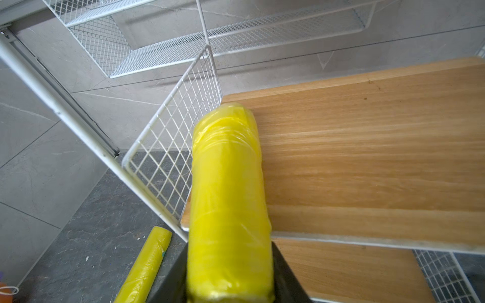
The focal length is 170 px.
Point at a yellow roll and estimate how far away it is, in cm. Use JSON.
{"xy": [229, 261], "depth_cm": 6.7}
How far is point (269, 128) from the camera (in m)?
0.19
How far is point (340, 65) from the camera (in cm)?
34.7
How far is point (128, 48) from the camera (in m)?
0.37
